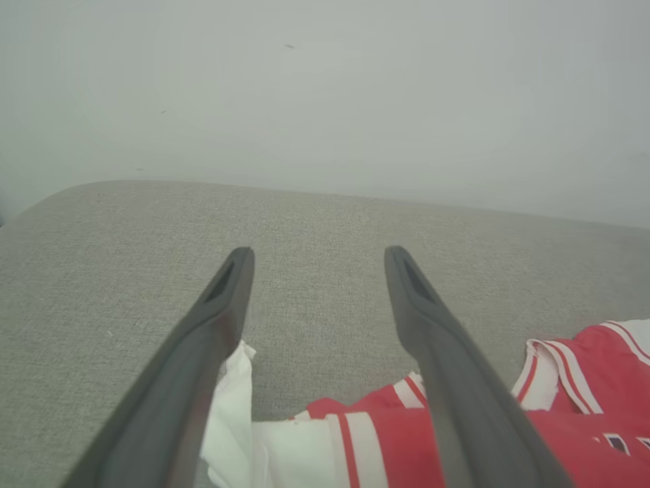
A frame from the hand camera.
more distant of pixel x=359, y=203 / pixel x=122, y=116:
pixel x=122, y=116
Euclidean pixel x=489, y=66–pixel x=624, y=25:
8.2 inches
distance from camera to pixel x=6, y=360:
8.3 inches
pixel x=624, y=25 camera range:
17.9 inches
